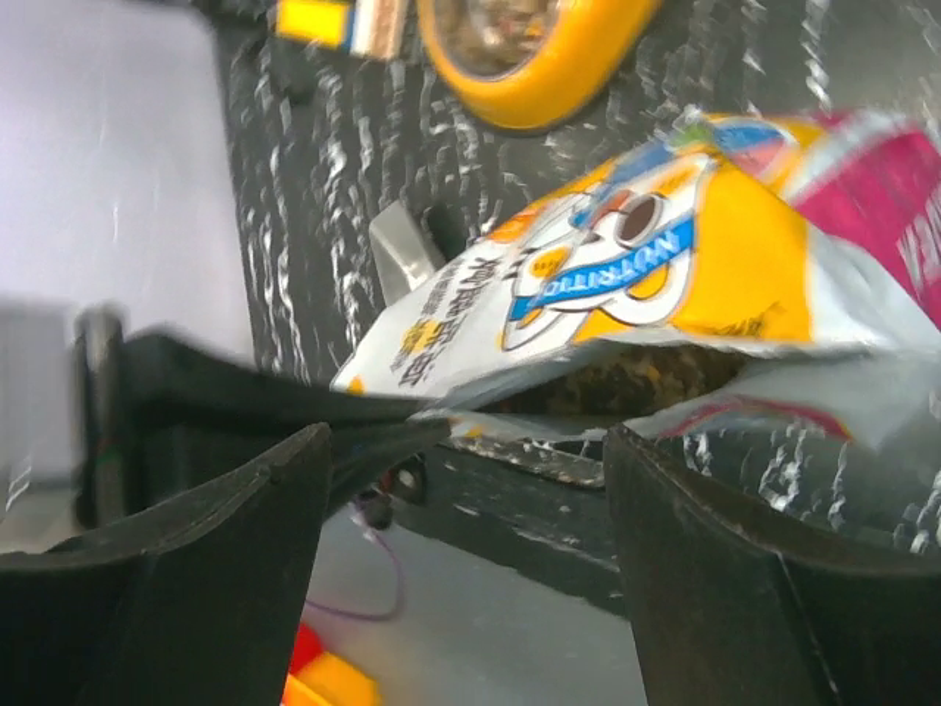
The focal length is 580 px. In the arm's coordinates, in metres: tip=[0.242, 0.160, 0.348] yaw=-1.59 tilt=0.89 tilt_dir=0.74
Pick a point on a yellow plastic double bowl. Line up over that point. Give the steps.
Yellow plastic double bowl: pixel (524, 62)
Spot straight below the gripper: (785, 289)
Gap right in the image ≈ -0.192 m
Gap up in the image ≈ 0.161 m
Image right, in the arm's axes = (cos(yaw), sin(yaw)) = (cos(-1.59), sin(-1.59)) = (-0.019, -1.000)
Image up, in the arm's axes = (-sin(yaw), cos(yaw)) = (1.000, -0.019)
Move = gap right × image right + gap up × image up = -0.192 × (-0.019, -1.000) + 0.161 × (1.000, -0.019) = (0.165, 0.189) m
New position = tip + move = (0.242, 0.160) + (0.165, 0.189) = (0.407, 0.349) m
Distance to move = √(0.165² + 0.189²) = 0.251 m
Already lined up (within 0.02 m)? 0.251 ≥ 0.02, so no
